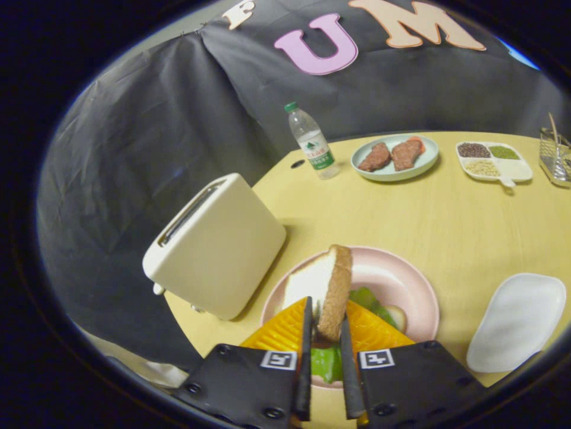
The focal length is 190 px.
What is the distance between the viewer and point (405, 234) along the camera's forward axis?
22.6cm

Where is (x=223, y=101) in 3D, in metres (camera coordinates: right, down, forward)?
(-0.335, -0.617, 0.761)

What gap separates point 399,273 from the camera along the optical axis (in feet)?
0.578

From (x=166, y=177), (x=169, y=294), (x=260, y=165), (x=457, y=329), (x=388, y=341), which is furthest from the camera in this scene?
(x=260, y=165)

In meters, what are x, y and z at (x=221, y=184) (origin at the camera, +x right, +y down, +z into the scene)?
(-0.108, -0.057, 0.311)

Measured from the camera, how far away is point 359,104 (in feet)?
1.764

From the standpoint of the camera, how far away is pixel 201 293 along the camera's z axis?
23.9 centimetres

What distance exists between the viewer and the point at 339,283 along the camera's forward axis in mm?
117

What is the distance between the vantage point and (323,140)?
42.3cm

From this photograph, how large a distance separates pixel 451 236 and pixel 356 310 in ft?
0.598

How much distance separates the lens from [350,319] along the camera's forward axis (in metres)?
0.099

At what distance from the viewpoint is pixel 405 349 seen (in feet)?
0.172

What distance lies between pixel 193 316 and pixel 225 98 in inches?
38.67

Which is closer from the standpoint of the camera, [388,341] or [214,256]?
[388,341]

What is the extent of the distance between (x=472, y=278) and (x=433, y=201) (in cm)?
15.8

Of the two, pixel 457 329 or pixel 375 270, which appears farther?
pixel 375 270

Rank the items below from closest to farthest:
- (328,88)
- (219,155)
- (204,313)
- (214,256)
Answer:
(214,256)
(204,313)
(328,88)
(219,155)

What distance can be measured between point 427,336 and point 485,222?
191mm

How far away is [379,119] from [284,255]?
596 mm

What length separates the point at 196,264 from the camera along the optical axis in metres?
0.239

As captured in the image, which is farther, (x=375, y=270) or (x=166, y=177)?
(x=166, y=177)

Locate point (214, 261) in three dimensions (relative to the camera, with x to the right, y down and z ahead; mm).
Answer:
(-103, 74, 256)

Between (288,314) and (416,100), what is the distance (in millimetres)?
671
